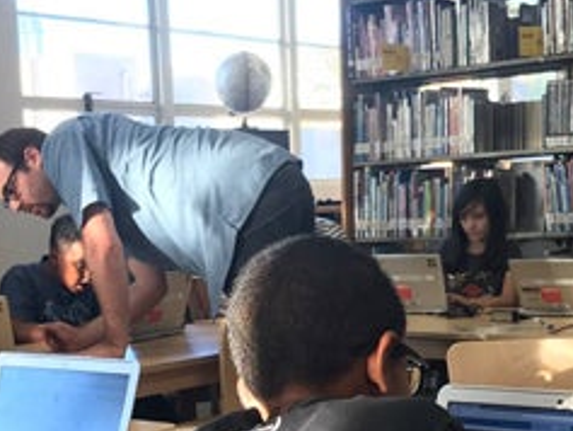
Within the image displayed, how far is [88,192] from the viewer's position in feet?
10.6

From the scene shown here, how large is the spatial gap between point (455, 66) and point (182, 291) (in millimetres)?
2123

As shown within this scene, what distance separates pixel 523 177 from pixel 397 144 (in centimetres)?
68

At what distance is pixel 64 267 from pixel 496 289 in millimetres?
1967

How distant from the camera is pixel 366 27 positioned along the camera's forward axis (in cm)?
585

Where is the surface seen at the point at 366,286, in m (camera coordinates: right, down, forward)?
(0.09, 0.08, 1.26)

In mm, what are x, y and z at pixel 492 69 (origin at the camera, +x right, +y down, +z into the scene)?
(968, -686, 5474)

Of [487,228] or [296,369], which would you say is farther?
[487,228]

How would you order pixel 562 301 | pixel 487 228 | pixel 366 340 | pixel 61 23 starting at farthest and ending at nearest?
pixel 61 23 → pixel 487 228 → pixel 562 301 → pixel 366 340

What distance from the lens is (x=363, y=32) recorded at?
19.2 feet

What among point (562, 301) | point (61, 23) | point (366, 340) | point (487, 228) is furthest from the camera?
point (61, 23)

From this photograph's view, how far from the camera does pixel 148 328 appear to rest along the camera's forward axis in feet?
13.2

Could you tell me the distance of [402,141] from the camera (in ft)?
18.8

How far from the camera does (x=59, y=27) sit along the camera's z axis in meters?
7.34

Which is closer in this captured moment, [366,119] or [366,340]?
[366,340]

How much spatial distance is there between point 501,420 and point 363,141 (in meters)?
4.45

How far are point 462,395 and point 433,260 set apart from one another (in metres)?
2.94

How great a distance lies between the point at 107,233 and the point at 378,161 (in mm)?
2895

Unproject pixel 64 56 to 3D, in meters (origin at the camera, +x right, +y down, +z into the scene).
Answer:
(-1.42, -1.00, 7.35)

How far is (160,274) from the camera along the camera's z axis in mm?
3732

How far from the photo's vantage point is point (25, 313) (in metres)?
4.18

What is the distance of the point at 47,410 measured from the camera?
2014mm
